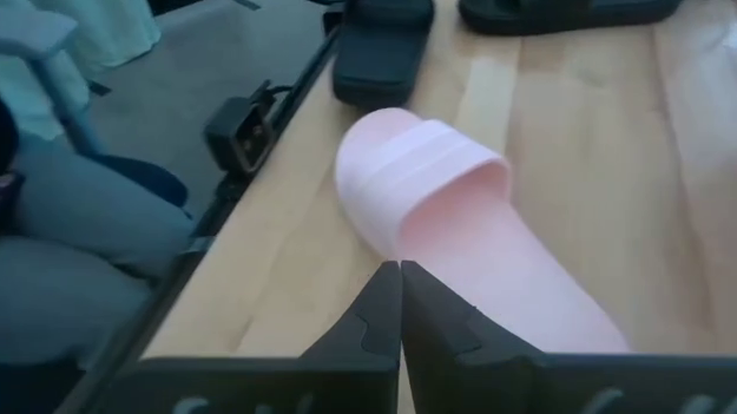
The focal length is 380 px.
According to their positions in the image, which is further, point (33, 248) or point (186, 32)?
point (186, 32)

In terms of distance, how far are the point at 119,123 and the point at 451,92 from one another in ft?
5.696

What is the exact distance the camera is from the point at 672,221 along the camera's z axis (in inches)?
10.85

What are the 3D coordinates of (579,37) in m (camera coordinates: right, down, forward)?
(0.233, -0.187, 0.421)

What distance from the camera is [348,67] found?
1.145 feet

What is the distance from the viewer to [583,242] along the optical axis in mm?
269

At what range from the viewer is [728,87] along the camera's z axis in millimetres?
360

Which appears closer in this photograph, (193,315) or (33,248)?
(193,315)

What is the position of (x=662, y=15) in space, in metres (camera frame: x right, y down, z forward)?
(0.326, -0.212, 0.424)

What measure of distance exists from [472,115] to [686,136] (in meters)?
0.180

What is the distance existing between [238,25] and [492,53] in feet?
6.745

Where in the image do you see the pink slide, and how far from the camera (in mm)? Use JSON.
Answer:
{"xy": [465, 240], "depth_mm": 249}

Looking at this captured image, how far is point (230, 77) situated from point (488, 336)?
1.959 m

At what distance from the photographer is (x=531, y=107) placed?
35.5cm

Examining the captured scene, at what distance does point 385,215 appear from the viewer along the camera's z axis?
0.232 meters

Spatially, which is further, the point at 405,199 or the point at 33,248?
the point at 33,248

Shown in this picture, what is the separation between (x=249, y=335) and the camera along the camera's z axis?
240 millimetres

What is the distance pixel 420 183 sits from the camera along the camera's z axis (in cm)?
23.4
